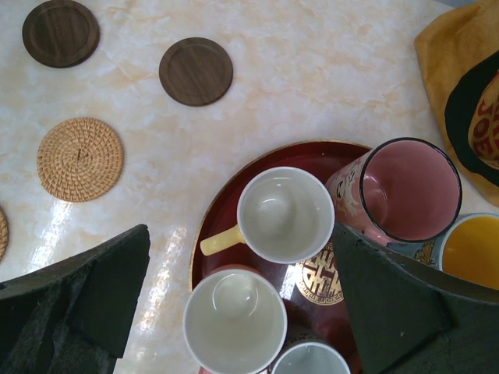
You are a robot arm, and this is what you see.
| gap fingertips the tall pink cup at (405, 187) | 9.2 in |
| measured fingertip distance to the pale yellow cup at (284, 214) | 7.8 in |
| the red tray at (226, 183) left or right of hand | left |
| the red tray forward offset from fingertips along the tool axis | 5.5 in |
